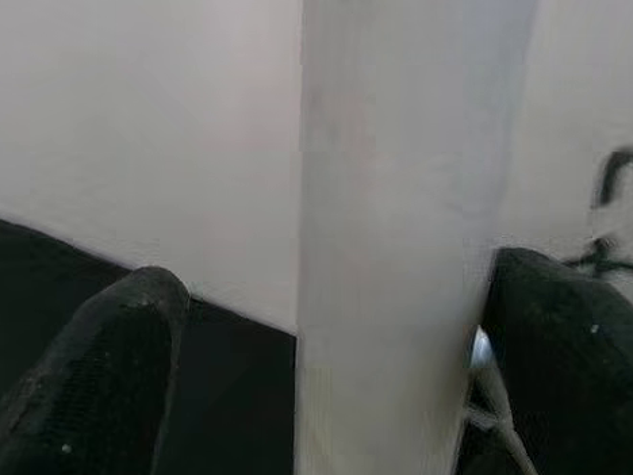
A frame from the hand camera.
> What's the depth to the surface at (175, 292) in millimeters? Digits only.
90
> Give me the depth of the surface at (447, 226). Answer in millimeters. Digits only.
80
> How far does the camera sit from the surface at (160, 287) in millimeters? Digits only.
88
> Checking: how far is the surface at (463, 100) from my camera right now in millimeters? Digits only.
75
> How far away from the viewer does the surface at (630, 454) sit in millimeters? Digits only.
63
> How much distance separates the camera from the surface at (457, 249) in millimeters? Digits only.
82
> From where this photo was taken, how far away is the surface at (66, 347) in millimeters? Digits only.
70
